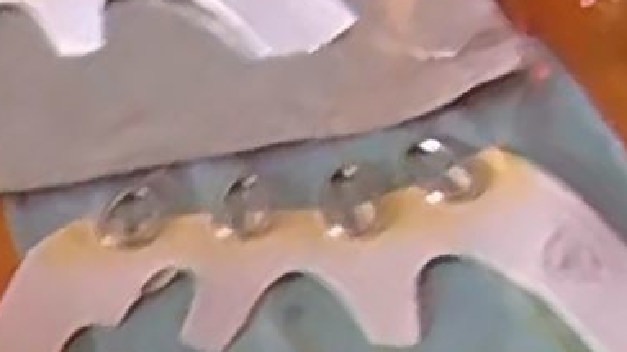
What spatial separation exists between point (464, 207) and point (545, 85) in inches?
2.63

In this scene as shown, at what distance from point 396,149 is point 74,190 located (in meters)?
0.114

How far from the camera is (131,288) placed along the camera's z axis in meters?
0.405

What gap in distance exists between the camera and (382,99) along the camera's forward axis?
0.487 meters

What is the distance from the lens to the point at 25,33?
0.485m

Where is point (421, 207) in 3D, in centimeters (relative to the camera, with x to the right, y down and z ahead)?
(3.6, 1.0, 43.9)

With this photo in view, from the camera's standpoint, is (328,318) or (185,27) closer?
(328,318)

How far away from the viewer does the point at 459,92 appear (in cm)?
47.7

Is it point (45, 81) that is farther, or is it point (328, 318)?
point (45, 81)

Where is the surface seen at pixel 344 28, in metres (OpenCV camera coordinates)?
(0.012, -0.055, 0.496)

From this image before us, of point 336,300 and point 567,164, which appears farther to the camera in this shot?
point 567,164

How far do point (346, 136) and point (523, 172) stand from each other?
0.062 meters

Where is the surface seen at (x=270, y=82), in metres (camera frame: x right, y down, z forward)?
(-0.016, -0.034, 0.477)

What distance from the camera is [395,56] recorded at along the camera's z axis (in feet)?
1.652

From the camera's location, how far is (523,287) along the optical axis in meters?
0.421

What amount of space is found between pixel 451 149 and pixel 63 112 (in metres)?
0.137

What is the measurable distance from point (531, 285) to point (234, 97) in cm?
12.6

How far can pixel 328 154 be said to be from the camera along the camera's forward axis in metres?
0.453

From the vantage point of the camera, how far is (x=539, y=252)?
0.425 meters

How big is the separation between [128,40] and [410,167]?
0.117m

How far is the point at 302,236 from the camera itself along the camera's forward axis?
42.6 centimetres
